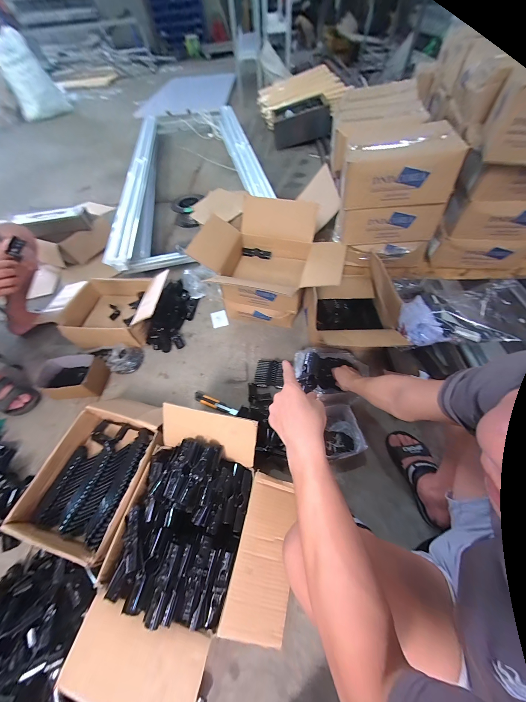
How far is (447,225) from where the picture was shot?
2.804ft

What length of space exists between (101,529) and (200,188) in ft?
6.057

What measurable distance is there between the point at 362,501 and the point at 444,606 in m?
0.384

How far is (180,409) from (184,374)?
1.148 feet

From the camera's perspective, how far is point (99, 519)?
0.656m

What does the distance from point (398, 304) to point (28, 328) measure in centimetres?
156.7

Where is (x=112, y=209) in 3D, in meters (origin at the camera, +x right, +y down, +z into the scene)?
(-0.943, -0.881, 1.506)

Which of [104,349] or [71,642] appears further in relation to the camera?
[104,349]

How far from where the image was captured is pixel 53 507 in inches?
26.63

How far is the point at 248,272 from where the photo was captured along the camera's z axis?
40.22 inches

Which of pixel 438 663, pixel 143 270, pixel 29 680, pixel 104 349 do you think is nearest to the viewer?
pixel 438 663

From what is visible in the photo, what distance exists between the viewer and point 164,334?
41.46 inches

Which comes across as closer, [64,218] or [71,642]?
[71,642]

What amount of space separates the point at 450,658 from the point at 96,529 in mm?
764

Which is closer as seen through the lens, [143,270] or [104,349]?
[104,349]

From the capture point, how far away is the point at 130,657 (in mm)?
452

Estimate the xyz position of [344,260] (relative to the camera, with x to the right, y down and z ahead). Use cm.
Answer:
(34.1, -38.1, 100.9)

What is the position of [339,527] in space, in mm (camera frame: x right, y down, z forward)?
(87, 199, 272)

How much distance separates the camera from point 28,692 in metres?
0.488

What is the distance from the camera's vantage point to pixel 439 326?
86.0 cm

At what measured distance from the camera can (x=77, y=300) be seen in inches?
40.41

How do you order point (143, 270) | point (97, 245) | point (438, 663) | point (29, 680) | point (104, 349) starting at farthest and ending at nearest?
point (97, 245) > point (143, 270) > point (104, 349) > point (29, 680) > point (438, 663)
